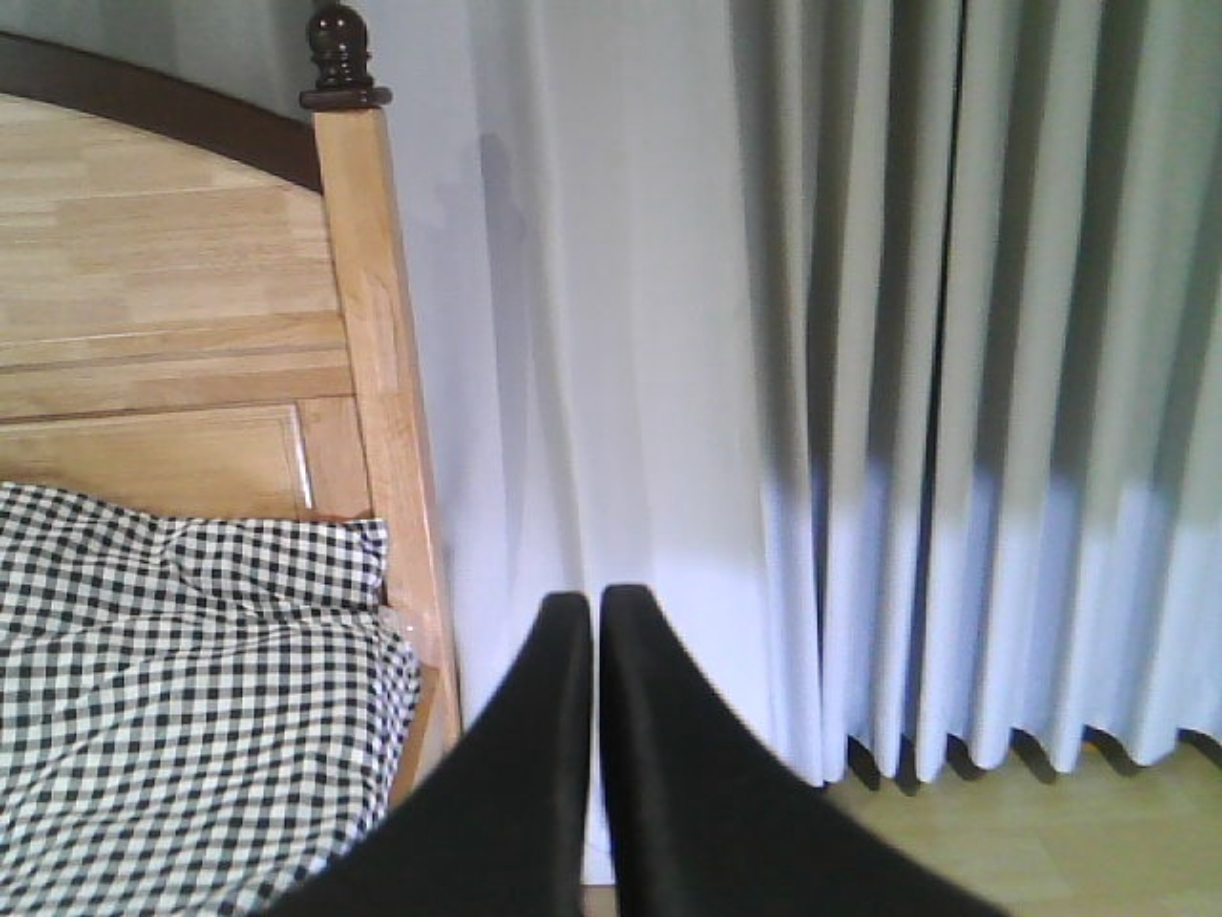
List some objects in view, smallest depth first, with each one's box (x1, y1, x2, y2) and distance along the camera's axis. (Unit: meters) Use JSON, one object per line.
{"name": "black white checkered bedsheet", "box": [0, 483, 418, 917], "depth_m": 0.848}
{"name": "wooden bed", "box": [0, 31, 460, 800], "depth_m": 1.008}
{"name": "white curtain", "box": [363, 0, 1222, 781], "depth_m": 1.286}

